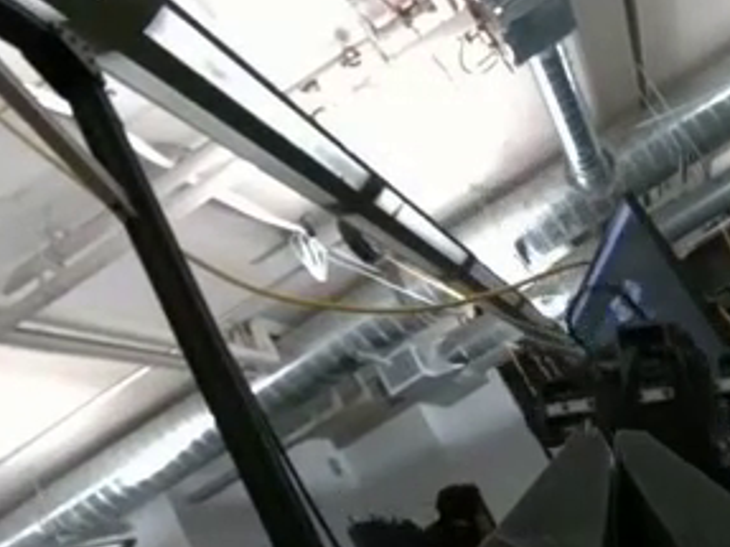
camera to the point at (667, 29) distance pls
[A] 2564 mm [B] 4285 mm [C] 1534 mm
B

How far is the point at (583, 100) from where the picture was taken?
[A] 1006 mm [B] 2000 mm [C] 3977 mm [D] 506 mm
C

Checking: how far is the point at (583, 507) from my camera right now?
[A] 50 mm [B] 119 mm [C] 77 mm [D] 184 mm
C

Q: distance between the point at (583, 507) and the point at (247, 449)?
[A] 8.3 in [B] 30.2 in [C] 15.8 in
B

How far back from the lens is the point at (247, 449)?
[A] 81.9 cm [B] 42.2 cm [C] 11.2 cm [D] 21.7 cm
A

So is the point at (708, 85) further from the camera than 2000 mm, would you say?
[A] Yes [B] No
A

